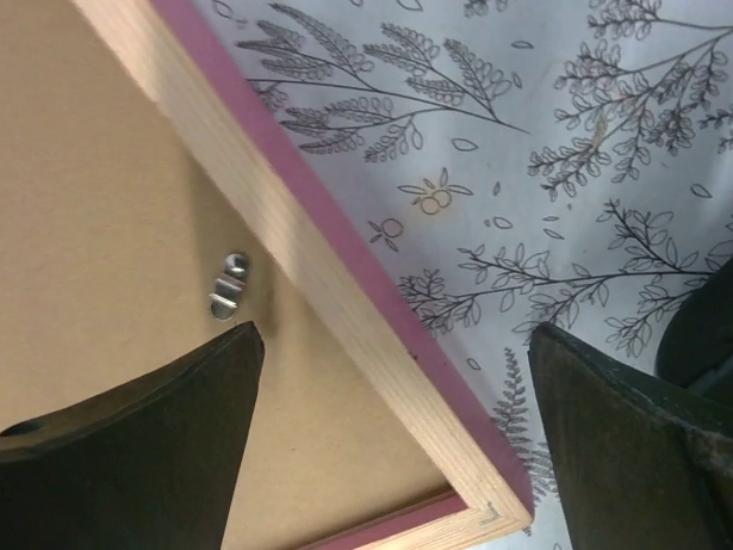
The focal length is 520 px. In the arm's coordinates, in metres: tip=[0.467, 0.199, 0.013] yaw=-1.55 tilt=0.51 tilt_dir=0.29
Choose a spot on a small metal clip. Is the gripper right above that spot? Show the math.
Small metal clip: pixel (229, 286)
Spot straight below the gripper: (394, 332)
Gap right in the picture ≈ -0.053 m
Gap up in the picture ≈ 0.009 m
Picture right, in the arm's axes = (cos(yaw), sin(yaw)) = (cos(-1.55), sin(-1.55)) = (0.021, -1.000)
Picture up, in the arm's axes = (-sin(yaw), cos(yaw)) = (1.000, 0.021)
Move = gap right × picture right + gap up × picture up = -0.053 × (0.021, -1.000) + 0.009 × (1.000, 0.021) = (0.008, 0.053) m
Target = tip + move = (0.467, 0.199) + (0.008, 0.053) = (0.475, 0.252) m
Distance to move = √(0.008² + 0.053²) = 0.054 m
Lined up (within 0.02 m)? 0.054 ≥ 0.02, so no
